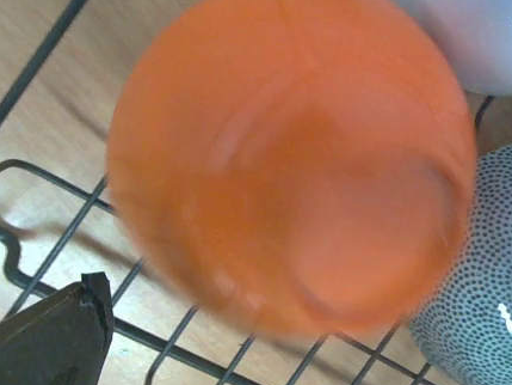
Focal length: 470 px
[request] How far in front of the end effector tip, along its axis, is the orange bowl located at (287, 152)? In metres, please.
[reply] 0.025
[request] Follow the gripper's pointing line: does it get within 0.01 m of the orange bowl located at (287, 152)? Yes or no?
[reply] No.
